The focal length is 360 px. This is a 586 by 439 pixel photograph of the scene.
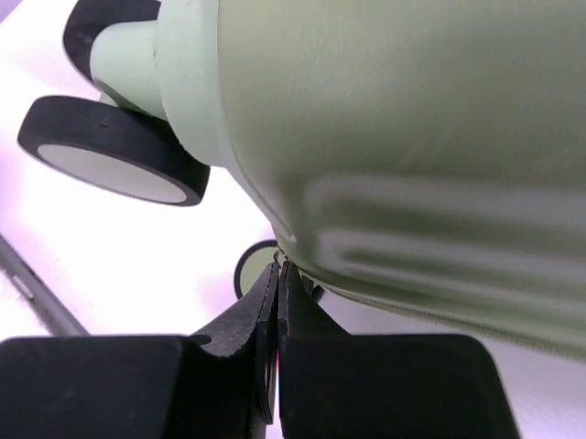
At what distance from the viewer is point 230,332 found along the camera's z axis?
7.8 centimetres

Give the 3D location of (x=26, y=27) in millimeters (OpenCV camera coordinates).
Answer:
(-413, -299, 551)

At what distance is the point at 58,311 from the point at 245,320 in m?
0.340

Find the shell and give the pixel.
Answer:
(412, 137)

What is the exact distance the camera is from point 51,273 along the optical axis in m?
0.358

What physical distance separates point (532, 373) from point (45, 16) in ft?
2.446

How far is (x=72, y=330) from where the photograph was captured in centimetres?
32.9

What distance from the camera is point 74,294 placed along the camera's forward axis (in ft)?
1.121

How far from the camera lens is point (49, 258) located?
366 millimetres

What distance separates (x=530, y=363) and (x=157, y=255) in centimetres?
30.1

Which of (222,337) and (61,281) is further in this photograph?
(61,281)

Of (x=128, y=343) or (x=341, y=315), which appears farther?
(x=341, y=315)

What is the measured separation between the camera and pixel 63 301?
34.1cm

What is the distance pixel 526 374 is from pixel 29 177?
52.0 centimetres

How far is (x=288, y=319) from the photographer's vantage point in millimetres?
86

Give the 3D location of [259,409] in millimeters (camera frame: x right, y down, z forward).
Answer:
(-6, 31, 60)

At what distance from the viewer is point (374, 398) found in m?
0.030

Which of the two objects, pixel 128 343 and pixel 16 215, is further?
pixel 16 215
